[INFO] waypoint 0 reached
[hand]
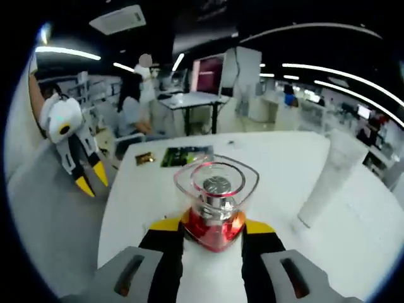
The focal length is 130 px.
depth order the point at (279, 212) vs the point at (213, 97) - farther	the point at (213, 97)
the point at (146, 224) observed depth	19 cm
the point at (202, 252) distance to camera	16 cm
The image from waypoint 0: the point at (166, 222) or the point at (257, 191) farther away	the point at (257, 191)
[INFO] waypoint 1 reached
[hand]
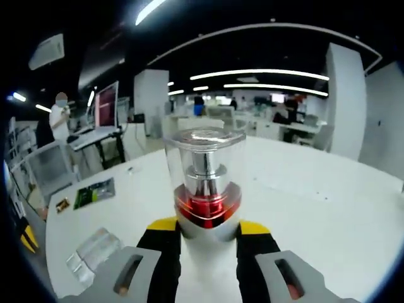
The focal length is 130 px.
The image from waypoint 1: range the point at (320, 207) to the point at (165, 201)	38 cm
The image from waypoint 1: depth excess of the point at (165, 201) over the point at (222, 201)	21 cm
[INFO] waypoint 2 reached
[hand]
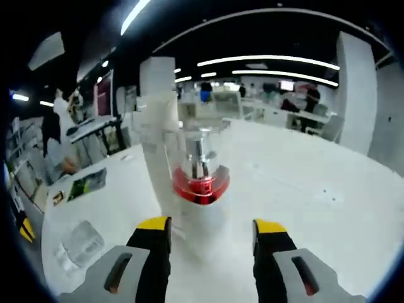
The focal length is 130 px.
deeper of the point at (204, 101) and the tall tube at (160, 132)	the point at (204, 101)
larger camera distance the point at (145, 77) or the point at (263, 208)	the point at (145, 77)
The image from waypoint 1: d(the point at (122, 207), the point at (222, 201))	29 cm
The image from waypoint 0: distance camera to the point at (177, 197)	26 cm
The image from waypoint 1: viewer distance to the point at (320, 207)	23 cm
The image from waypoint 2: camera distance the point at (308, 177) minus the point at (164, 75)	-322 cm
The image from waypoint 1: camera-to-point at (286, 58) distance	263 cm
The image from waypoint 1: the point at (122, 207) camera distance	25 cm
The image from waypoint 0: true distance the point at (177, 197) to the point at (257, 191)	17 cm
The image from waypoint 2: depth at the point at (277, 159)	39 cm
